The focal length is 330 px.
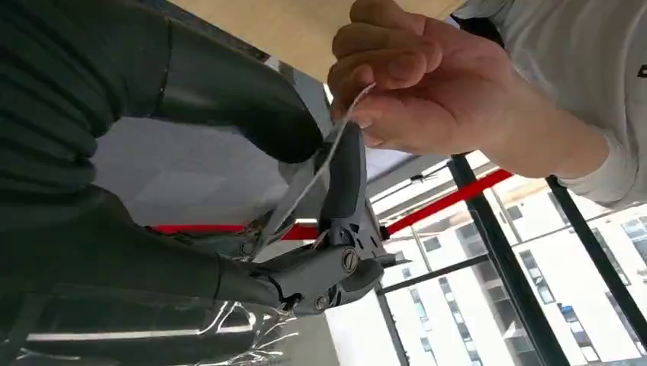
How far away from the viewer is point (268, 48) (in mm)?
449

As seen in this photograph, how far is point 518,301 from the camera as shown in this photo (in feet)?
8.661

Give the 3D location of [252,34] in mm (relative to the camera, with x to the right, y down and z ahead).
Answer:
(-92, -193, 420)

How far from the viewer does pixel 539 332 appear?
8.261ft

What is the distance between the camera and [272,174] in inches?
101.93

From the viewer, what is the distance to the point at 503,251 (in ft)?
9.242

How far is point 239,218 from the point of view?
3.270m

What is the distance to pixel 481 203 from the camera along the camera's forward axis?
302.5cm

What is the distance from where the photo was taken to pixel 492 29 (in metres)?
0.772

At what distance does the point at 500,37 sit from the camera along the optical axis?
755mm
